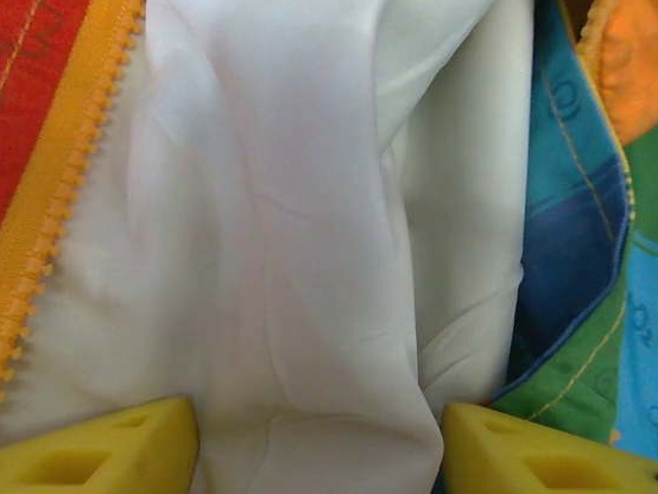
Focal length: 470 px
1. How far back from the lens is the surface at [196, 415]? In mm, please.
Roughly 89 millimetres from the viewpoint.
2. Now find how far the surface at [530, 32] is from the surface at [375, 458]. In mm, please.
Around 90 millimetres.
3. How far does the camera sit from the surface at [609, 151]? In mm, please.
Looks like 87 millimetres.
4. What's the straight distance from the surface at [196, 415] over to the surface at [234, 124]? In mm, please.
I'd say 56 millimetres.
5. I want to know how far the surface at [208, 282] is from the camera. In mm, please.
About 91 millimetres.
